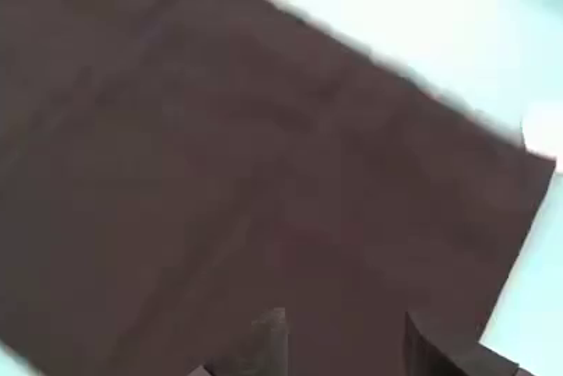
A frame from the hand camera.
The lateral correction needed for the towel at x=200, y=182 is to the left.
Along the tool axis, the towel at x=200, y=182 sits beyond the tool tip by 121 mm.
